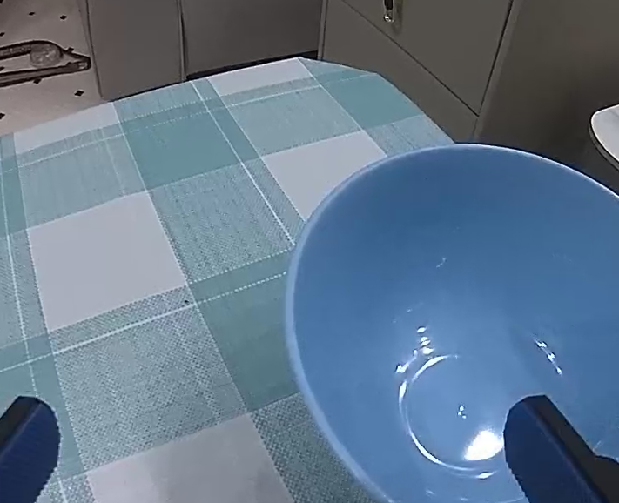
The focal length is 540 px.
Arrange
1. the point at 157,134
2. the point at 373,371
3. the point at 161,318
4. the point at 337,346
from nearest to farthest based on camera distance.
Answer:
the point at 337,346 < the point at 373,371 < the point at 161,318 < the point at 157,134

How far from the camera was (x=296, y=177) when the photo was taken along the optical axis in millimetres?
322

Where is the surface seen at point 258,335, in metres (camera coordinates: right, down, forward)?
(-0.024, 0.040, 0.251)

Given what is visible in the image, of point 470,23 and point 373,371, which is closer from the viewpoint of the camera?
point 373,371

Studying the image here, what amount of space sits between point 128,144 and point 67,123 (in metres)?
0.06

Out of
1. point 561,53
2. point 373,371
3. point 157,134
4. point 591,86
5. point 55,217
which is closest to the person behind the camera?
point 373,371

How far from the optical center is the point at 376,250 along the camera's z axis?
0.21 meters

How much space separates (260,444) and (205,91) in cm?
26.0

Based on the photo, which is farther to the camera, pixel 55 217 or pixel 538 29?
pixel 538 29

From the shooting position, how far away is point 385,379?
208mm

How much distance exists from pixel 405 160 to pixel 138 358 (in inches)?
5.85

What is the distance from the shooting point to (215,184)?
0.31 meters

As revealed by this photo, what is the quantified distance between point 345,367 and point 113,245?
159 mm

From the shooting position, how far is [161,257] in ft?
0.91

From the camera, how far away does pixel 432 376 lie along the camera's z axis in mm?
221

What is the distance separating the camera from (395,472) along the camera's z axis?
0.18 meters

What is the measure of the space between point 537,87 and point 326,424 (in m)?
0.60

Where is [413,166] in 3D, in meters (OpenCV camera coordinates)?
(0.042, -0.033, 0.207)

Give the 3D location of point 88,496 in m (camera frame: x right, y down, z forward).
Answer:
(-0.091, 0.103, 0.192)

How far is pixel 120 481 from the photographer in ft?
0.65

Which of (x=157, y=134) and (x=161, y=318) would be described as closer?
(x=161, y=318)

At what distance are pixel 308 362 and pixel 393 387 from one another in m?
0.07

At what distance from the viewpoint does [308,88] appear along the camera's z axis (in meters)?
0.39
